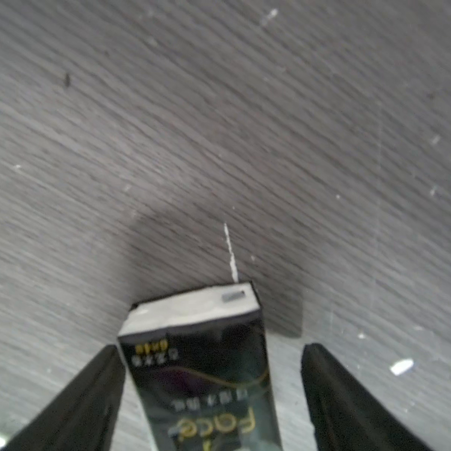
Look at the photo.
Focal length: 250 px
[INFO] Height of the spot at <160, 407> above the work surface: 2.4 cm
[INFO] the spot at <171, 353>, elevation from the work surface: 2.3 cm
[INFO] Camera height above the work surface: 8.6 cm
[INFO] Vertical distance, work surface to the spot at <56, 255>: 0.0 cm
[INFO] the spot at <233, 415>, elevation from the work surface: 2.4 cm
